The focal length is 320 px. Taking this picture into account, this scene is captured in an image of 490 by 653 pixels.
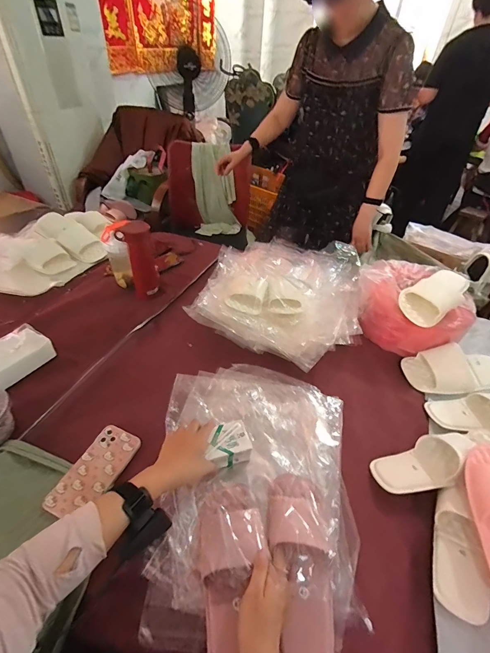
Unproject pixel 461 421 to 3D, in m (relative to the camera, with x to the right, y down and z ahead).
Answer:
(0.450, 0.197, 0.663)

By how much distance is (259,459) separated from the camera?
587 millimetres

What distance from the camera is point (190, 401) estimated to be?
67.0cm

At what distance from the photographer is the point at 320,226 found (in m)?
1.379

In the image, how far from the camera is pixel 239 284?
82.8 cm

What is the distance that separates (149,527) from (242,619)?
0.526ft

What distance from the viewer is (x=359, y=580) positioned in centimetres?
47.1

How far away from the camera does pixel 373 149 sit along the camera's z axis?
1116mm

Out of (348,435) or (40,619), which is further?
(348,435)

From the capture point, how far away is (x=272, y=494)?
1.739ft

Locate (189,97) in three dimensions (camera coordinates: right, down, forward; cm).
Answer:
(-32.5, -133.5, 185.0)

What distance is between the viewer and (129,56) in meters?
2.199

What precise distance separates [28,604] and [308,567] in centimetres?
32.4

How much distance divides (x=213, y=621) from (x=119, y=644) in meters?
0.126

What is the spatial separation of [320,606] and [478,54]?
237.6 centimetres

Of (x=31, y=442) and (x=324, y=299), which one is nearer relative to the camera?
(x=31, y=442)

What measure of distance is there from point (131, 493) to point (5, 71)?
2.070 meters

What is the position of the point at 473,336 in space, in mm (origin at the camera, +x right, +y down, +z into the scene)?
(621, 26, 864)

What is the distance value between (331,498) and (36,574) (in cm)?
39.1

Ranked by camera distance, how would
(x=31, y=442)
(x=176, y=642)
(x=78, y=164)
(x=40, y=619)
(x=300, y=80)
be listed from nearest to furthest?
(x=40, y=619), (x=176, y=642), (x=31, y=442), (x=300, y=80), (x=78, y=164)

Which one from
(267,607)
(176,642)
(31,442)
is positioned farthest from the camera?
(31,442)

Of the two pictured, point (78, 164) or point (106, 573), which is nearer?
point (106, 573)

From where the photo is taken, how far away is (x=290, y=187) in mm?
1316
